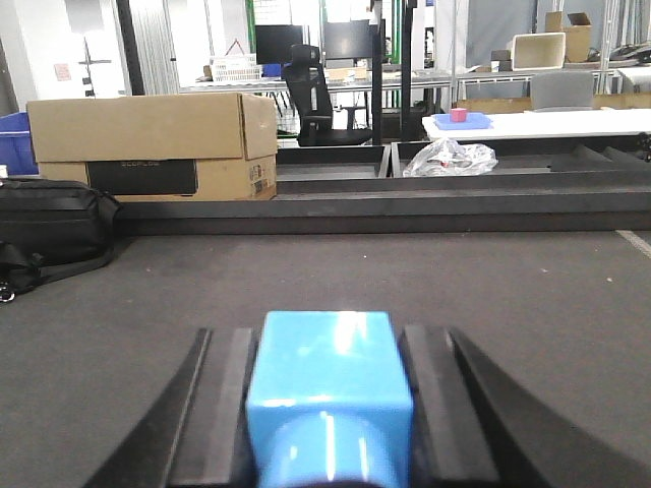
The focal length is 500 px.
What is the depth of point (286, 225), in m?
1.034
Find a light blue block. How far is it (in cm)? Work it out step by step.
Pixel: (328, 377)
Edges: (246, 399), (412, 399)
Span in pixels = 412 - 246 = 166 px
True span ~ 2.8 cm
Distance = focal length * true span / span in pixels = 500 * 2.8 / 166 = 8.4 cm
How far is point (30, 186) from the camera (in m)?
0.960
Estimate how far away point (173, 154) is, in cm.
103.2
